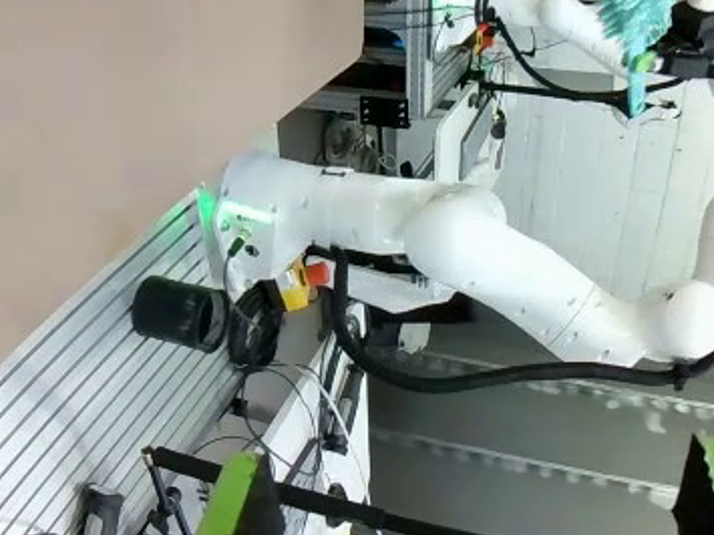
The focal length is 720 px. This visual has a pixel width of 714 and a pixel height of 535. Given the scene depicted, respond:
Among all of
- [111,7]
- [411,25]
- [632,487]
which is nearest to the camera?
[111,7]

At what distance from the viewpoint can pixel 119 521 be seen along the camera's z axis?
0.846 metres

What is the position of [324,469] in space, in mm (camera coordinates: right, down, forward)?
(-67, 396, 1386)

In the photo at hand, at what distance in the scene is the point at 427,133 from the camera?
2.024 meters

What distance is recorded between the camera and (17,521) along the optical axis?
70.0cm

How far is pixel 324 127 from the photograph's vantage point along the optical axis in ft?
7.051

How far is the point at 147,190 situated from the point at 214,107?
0.137 meters

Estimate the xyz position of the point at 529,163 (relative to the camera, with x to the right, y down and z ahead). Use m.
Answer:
(0.896, -0.544, 3.675)

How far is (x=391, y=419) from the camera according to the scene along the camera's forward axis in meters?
3.406

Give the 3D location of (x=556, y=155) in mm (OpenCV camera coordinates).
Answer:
(1015, -578, 3591)

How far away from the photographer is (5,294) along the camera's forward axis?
500 mm

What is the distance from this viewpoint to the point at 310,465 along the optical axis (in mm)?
1329

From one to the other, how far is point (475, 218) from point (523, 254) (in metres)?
0.078

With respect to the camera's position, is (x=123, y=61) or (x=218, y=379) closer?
(x=123, y=61)

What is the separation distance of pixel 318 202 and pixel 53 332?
0.389 meters

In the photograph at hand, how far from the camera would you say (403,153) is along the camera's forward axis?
81.42 inches

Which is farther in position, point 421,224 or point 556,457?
point 556,457

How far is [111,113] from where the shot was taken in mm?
585

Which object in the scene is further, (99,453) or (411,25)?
(411,25)

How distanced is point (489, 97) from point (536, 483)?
1.698 metres

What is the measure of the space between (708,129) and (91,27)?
3.310 metres

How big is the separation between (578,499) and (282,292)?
2359 millimetres

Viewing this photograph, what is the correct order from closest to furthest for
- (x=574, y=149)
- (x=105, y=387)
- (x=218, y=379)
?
(x=105, y=387) → (x=218, y=379) → (x=574, y=149)
